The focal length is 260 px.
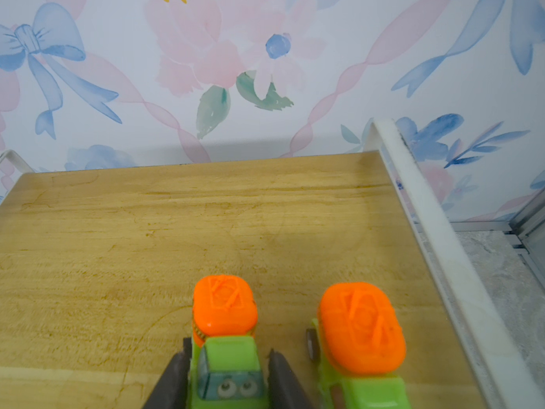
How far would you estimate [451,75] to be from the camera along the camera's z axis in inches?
15.64

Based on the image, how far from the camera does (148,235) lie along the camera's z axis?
0.525 ft

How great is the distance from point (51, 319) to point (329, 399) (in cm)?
14.4

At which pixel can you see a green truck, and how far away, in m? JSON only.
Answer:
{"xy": [225, 372], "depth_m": 0.076}

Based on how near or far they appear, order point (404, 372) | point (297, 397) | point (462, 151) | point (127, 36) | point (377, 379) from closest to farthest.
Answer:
1. point (297, 397)
2. point (377, 379)
3. point (404, 372)
4. point (127, 36)
5. point (462, 151)

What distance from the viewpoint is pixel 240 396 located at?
0.077 metres

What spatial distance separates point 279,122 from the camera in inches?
16.65

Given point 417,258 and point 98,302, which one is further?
point 417,258

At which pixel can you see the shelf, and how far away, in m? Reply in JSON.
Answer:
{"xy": [135, 226], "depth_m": 0.165}

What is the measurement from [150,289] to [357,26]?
1.170ft

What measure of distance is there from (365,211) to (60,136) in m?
0.488

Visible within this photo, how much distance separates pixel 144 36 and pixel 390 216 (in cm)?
34.1

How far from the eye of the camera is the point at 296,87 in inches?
15.19

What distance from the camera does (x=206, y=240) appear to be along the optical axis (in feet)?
0.522

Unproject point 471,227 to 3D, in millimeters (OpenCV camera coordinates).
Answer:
(380, 45, 595)

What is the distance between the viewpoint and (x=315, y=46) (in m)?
0.353

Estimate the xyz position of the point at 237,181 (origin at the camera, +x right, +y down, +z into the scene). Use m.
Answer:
(-0.027, -0.015, 0.190)

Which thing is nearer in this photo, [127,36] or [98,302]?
[98,302]

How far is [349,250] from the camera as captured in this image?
0.516ft
